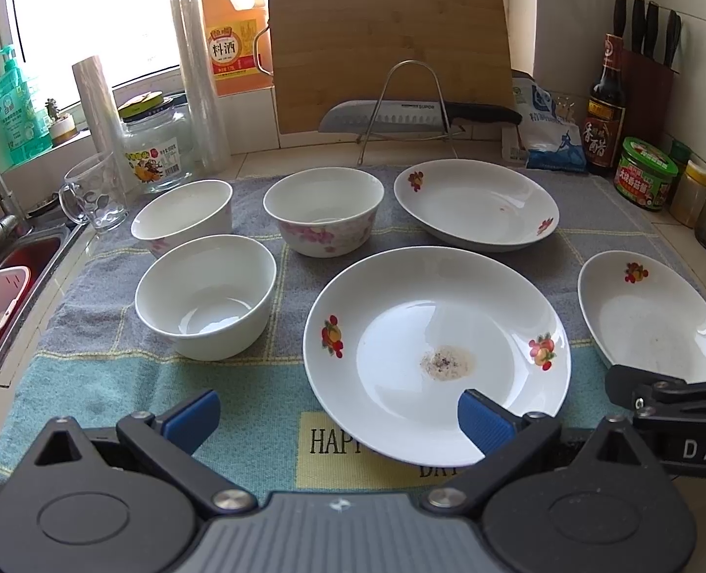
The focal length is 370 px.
lens-to-pixel <157, 525> distance (m): 0.04
closer to viewer pixel <214, 531> vs pixel <343, 395>: pixel <214, 531>
pixel <564, 238>/pixel <35, 350> closer to camera: pixel <35, 350>
lens-to-pixel <548, 373> distance (m): 0.22
pixel <582, 285> camera depth (m): 0.26
spatial distance pixel <214, 531> to pixel <548, 373> (m): 0.23
Distance (pixel <343, 395>, pixel <564, 238>) (m): 0.30
pixel <157, 525> ↔ pixel <582, 285> distance (m): 0.31
